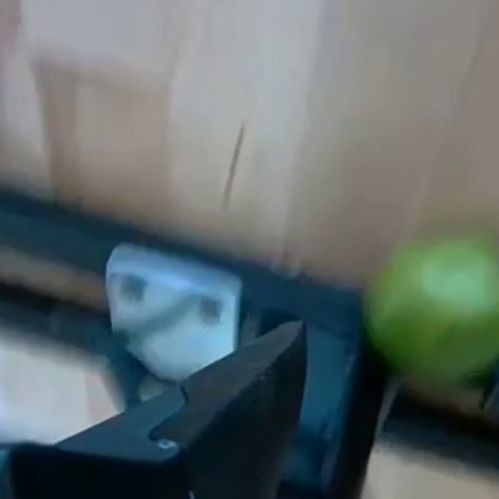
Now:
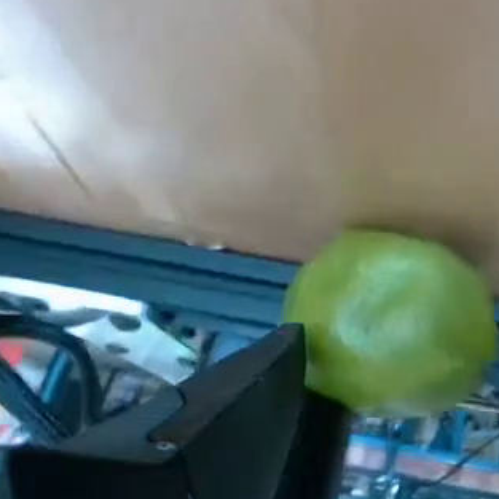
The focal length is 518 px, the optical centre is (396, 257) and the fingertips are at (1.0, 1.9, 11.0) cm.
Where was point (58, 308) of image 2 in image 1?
[155, 296]
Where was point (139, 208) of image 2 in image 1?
[258, 224]
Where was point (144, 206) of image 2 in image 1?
[263, 221]
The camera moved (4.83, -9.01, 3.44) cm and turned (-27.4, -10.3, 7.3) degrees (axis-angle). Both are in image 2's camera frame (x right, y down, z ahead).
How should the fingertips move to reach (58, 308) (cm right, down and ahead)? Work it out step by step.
Match in image 1: (155, 296)
Lens distortion: small
Corrected for the turn = (155, 296) rotated by (27.4, 10.3, -7.3) degrees = (241, 68)
Disparity in y = 68 − 308 = -240 px
Pixels from centre = 68 − 257 = -189 px
Depth = (focal length × move down − pixels from centre × move ahead) ÷ disparity = (518 × (-9.01) − (-189) × 3.44) ÷ (-240) = (-4667.18 − (-650.16)) ÷ (-240) = -4017.02 ÷ (-240) = 16.7 cm
Right of the camera = (x − centre x) × depth ÷ focal length = (58 − 396) × 16.7 ÷ 518 = -10.9 cm
Down from the camera = (y − centre y) × depth ÷ focal length = (308 − 257) × 16.7 ÷ 518 = 1.6 cm
Offset = (right, down, depth) − fingertips = (-10.9, 1.6, 16.7) − (1.0, 1.9, 11.0) = (-11.9, -0.3, 5.7) cm
Would closing now pinch that exact spot? no
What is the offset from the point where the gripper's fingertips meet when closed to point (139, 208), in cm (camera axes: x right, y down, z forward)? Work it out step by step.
Match in image 1: (258, 224)
Lens distortion: small
Corrected for the turn = (258, 224) rotated by (27.4, 10.3, -7.3) degrees = (322, -33)
Disparity in y = -33 − 208 = -241 px
Pixels from centre = -33 − 257 = -290 px
Depth = (focal length × move down − pixels from centre × move ahead) ÷ disparity = (518 × (-9.01) − (-290) × 3.44) ÷ (-241) = (-4667.18 − (-997.6)) ÷ (-241) = -3669.58 ÷ (-241) = 15.2 cm
Right of the camera = (x − centre x) × depth ÷ focal length = (139 − 396) × 15.2 ÷ 518 = -7.5 cm
Down from the camera = (y − centre y) × depth ÷ focal length = (208 − 257) × 15.2 ÷ 518 = -1.4 cm
Offset = (right, down, depth) − fingertips = (-7.5, -1.4, 15.2) − (1.0, 1.9, 11.0) = (-8.5, -3.3, 4.2) cm
Would closing now pinch that exact spot? no
